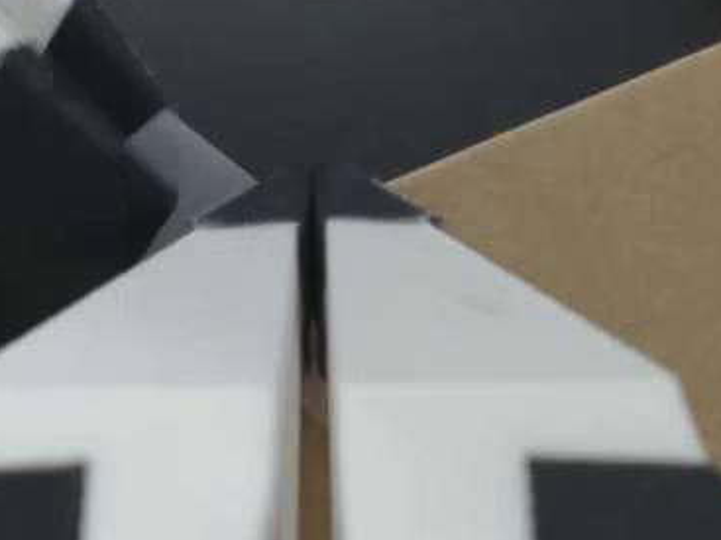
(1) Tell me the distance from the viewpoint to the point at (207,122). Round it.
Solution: Somewhere near 12 inches.
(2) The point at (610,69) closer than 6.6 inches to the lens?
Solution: no
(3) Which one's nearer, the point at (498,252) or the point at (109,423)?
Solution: The point at (109,423), I think.
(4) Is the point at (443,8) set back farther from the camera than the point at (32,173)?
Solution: yes
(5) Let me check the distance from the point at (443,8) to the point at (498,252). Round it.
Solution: Estimated: 6 inches.
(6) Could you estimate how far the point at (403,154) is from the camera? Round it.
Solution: The point at (403,154) sits about 12 inches away.
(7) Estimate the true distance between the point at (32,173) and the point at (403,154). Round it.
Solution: They're about 7 inches apart.
